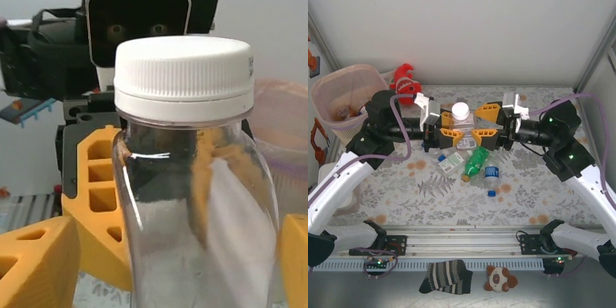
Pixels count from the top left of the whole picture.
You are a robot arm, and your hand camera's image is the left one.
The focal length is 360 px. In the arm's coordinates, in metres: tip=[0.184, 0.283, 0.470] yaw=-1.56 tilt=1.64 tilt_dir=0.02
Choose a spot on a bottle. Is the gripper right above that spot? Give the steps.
Bottle: pixel (190, 204)
Going straight down, the gripper lands at: (179, 234)
Gap right in the picture ≈ 0.002 m
Gap up in the picture ≈ -0.005 m, ignoring height (the point only appears above the landing spot because of the viewpoint)
Picture right, in the arm's axes = (cos(yaw), sin(yaw)) = (cos(-1.56), sin(-1.56)) = (0.011, -1.000)
Picture up, in the arm's axes = (-sin(yaw), cos(yaw)) = (1.000, 0.011)
Move = gap right × picture right + gap up × picture up = 0.002 × (0.011, -1.000) + (-0.005) × (1.000, 0.011) = (-0.005, -0.002) m
Target = tip + move = (0.184, 0.283) + (-0.005, -0.002) = (0.179, 0.281) m
Distance to move = √((-0.005)² + (-0.002)²) = 0.005 m
Lined up (within 0.02 m)? 0.005 < 0.02, so yes
